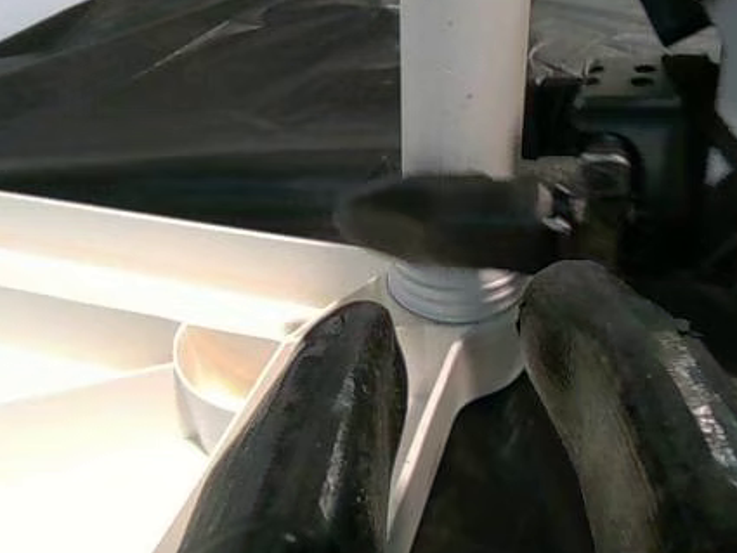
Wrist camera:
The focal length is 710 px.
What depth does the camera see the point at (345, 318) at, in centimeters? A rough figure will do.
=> Somewhere near 9cm.
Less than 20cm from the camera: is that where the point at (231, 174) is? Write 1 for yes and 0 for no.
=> 0
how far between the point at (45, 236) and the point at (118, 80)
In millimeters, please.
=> Straight line: 204mm.
